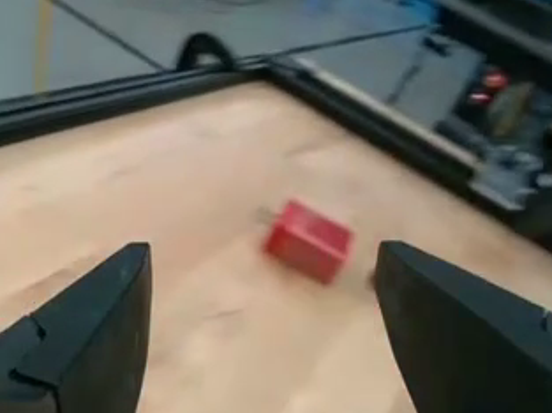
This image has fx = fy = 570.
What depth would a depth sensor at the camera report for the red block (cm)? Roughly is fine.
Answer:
About 40 centimetres
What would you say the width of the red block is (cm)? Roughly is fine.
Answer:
About 5 centimetres
